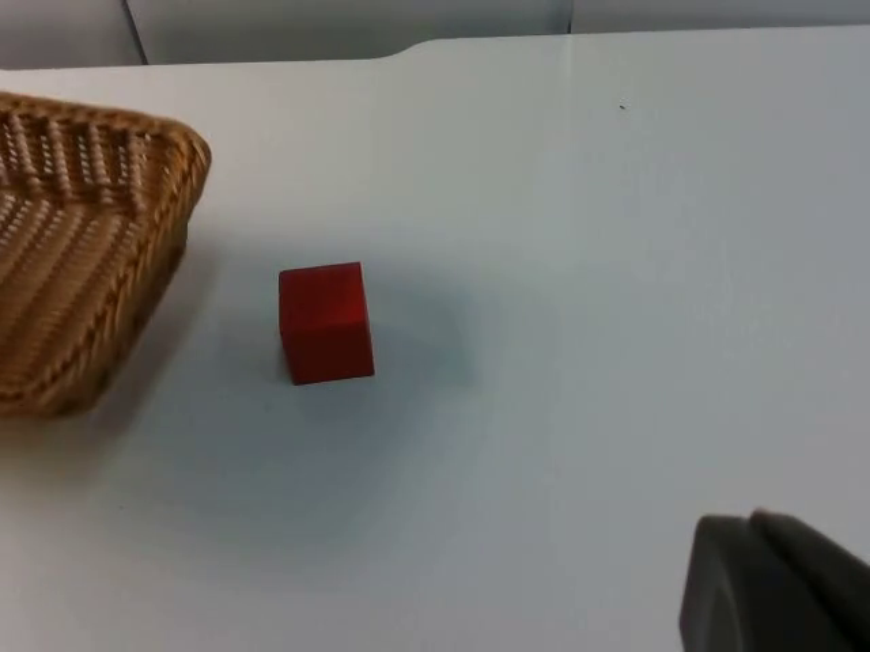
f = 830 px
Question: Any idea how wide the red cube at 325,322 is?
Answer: A gripper closing on the red cube at 325,322 needs an opening of about 49 millimeters.

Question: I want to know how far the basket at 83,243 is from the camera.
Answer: The depth of the basket at 83,243 is 561 millimeters.

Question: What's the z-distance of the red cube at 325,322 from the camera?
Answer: The red cube at 325,322 lies at roughly 460 millimeters from the camera.

